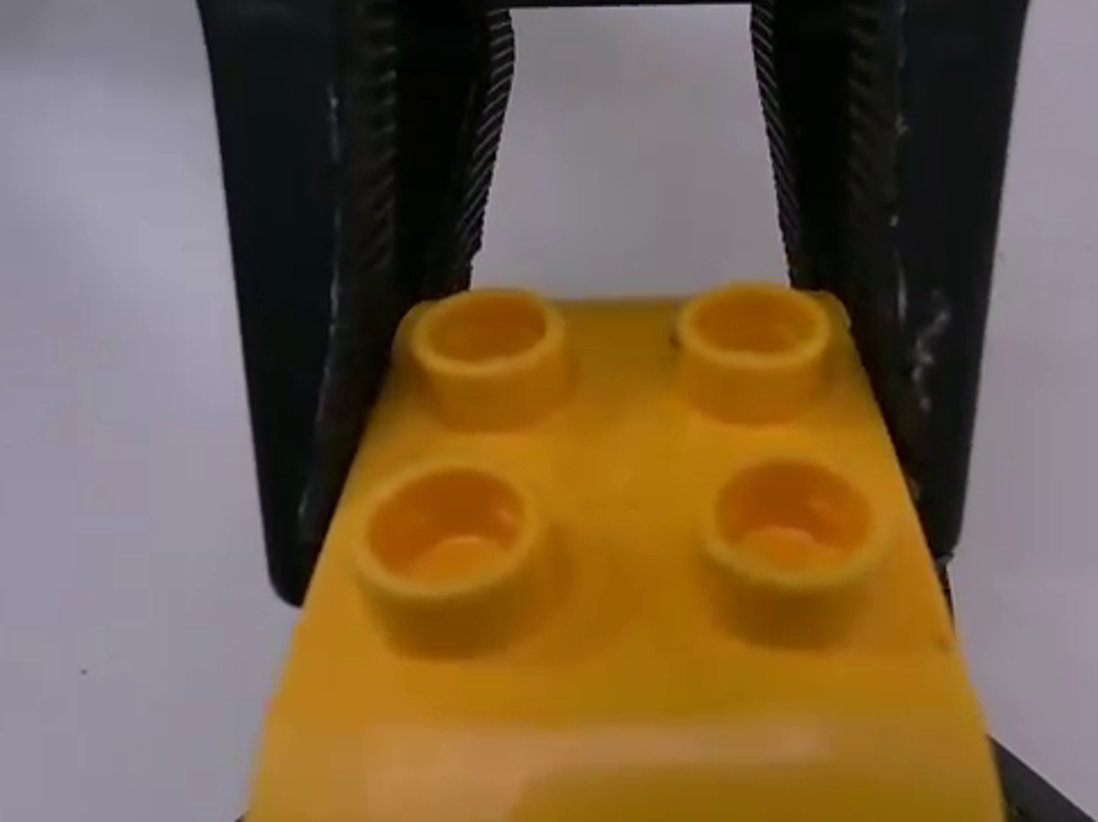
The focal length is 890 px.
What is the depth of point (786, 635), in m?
0.048
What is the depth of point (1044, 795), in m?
0.072
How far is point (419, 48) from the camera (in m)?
0.089
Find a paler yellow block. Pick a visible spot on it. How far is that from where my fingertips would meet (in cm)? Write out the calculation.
Where the fingertips would meet: at (665, 780), depth ≈ 9.5 cm
Paler yellow block: at (623, 716), depth ≈ 4.5 cm
Forward = object depth - fingertip depth = 4.5 - 9.5 = -5.0 cm
Right of the fingertips ≈ -0.2 cm
Down from the fingertips ≈ -2.2 cm
Straight-line distance = sqrt(forward^2 + right^2 + down^2) = sqrt((-5.0)^2 + (-0.2)^2 + (-2.2)^2) = 5.5 cm
